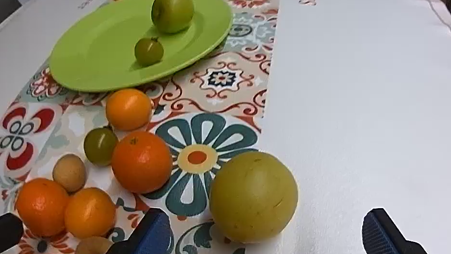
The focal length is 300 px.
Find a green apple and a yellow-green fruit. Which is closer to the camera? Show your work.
Green apple: pixel (171, 7), depth: about 28.8 cm
Yellow-green fruit: pixel (252, 201), depth: about 14.2 cm
Depths: 14.2 < 28.8
Answer: yellow-green fruit
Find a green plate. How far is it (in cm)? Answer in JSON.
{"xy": [94, 57], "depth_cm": 29.3}
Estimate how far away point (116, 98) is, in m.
0.211
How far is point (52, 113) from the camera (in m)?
0.240
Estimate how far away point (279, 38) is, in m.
0.322
